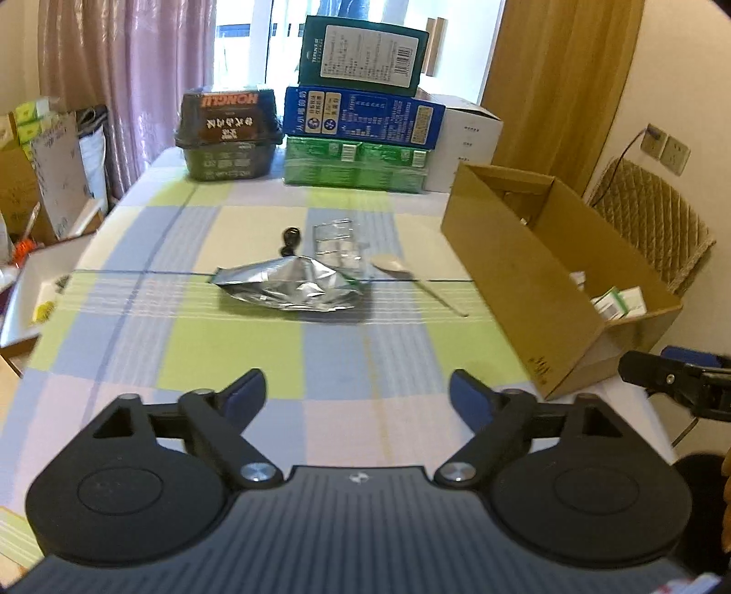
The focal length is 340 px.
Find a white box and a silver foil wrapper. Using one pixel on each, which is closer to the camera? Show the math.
White box: pixel (470, 130), depth ≈ 57.6 cm
Silver foil wrapper: pixel (293, 283), depth ≈ 37.3 cm
Compare the depths: 37.3 < 57.6
Answer: silver foil wrapper
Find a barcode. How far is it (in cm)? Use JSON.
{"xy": [425, 112], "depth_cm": 53.2}
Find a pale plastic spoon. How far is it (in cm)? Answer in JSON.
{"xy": [387, 262], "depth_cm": 46.0}
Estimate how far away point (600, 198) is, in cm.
74.2
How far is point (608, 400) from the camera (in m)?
0.334
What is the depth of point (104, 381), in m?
0.268
